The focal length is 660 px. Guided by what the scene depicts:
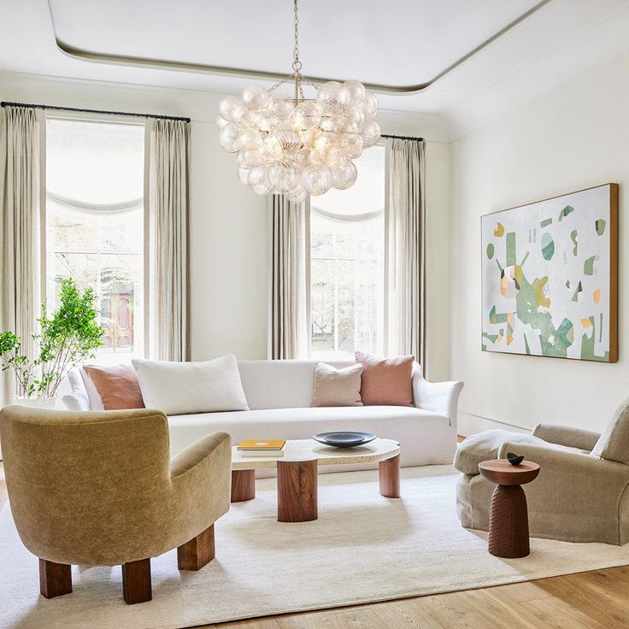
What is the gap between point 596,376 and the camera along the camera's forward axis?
4566mm

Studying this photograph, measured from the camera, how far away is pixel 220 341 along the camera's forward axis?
579 cm

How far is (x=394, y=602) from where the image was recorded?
2604mm

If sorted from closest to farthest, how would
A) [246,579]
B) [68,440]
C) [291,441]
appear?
[68,440]
[246,579]
[291,441]

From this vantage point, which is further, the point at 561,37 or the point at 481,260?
the point at 481,260

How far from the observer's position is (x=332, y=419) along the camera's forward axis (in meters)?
4.70

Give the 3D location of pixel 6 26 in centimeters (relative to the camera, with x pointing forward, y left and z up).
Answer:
(430, 202, 189)

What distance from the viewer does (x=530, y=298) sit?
5176mm

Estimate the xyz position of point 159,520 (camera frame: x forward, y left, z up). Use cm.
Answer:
(249, 59, -78)

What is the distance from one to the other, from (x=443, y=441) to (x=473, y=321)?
1.56 meters

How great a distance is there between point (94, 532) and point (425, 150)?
5.02 metres

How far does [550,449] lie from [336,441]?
1.17m

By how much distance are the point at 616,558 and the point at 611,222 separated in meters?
2.29

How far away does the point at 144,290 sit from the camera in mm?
5637

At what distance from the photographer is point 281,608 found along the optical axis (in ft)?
8.29

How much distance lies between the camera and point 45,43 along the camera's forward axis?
4586 mm

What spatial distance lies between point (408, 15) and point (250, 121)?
1.45 meters

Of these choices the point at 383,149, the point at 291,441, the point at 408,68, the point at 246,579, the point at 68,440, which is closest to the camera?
the point at 68,440

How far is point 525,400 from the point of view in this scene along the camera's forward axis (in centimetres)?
530

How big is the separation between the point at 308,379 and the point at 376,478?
113cm

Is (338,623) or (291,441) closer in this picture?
(338,623)

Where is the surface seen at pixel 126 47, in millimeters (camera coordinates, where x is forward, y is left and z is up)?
(4797, 1372, 1954)
